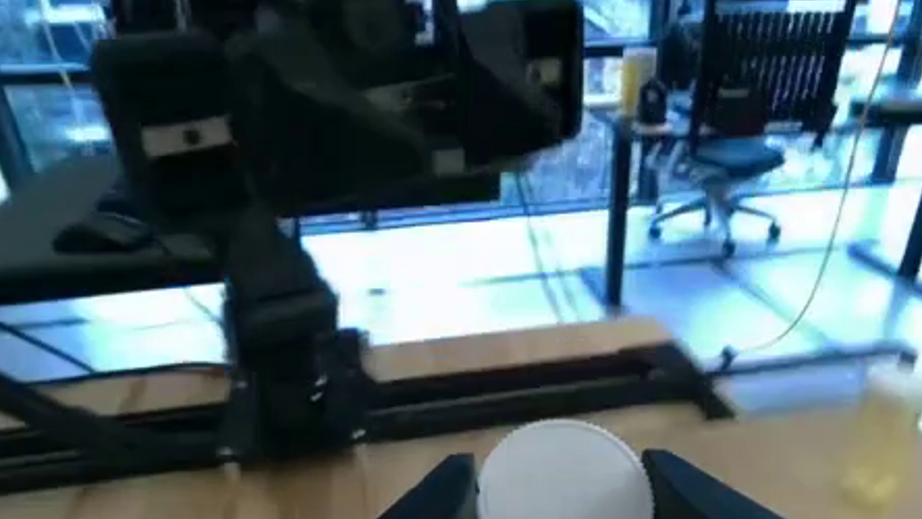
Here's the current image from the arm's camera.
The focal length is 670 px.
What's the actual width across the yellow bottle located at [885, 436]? 2.6 centimeters.
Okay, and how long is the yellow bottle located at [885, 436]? 6.6 centimeters.
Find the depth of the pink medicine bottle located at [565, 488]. 9.6 centimeters.
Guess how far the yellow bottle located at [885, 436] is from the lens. 28.9 centimeters.
